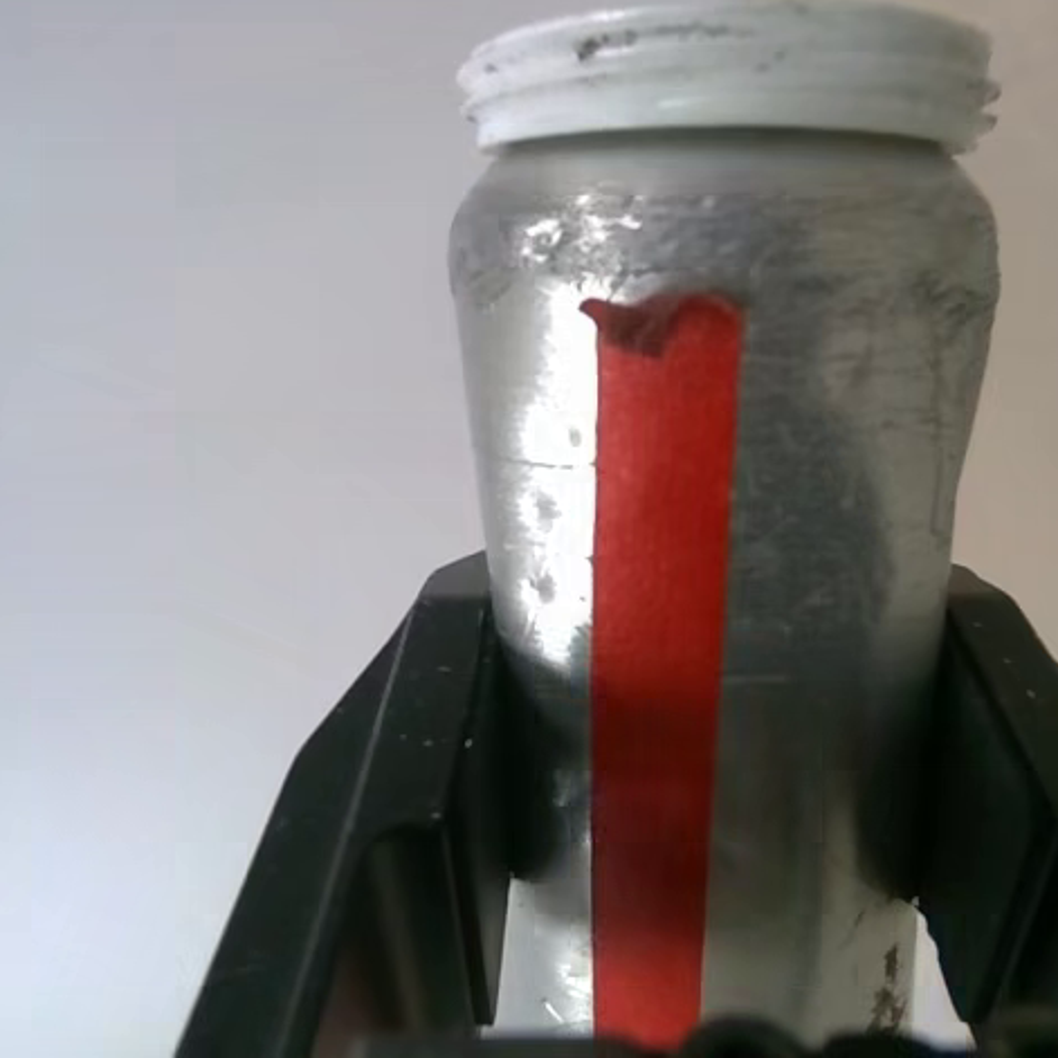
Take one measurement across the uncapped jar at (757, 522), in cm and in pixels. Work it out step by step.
Physical size: about 3.6 cm
Edges: (486, 530), (953, 517)
Apparent size = sqrt((953 - 486)^2 + (530 - 517)^2) = 467 px
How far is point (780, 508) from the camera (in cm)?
6.0
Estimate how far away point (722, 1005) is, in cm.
7.5
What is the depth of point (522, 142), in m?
0.064
